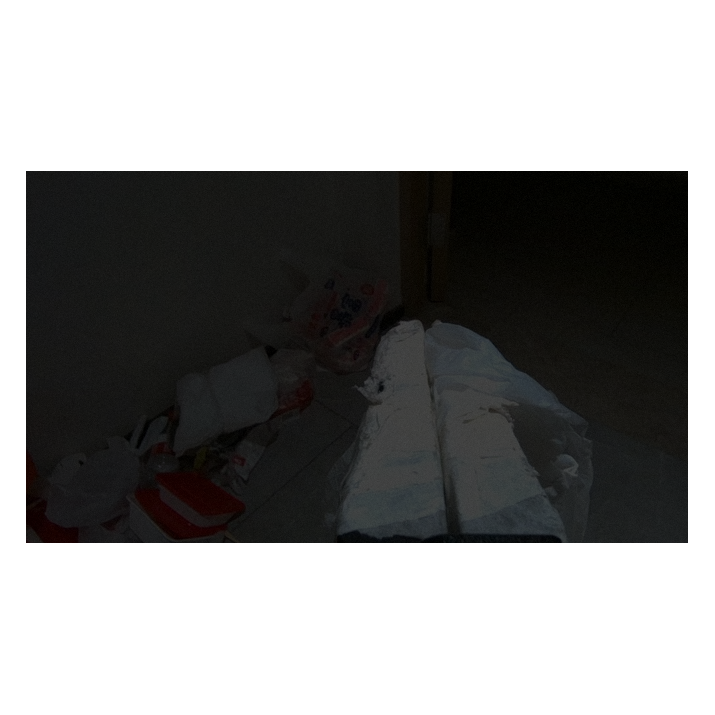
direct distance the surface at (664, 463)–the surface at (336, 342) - 0.81 meters.
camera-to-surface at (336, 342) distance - 1.11 meters.
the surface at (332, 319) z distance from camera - 1.10 meters.
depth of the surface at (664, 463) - 0.86 meters.
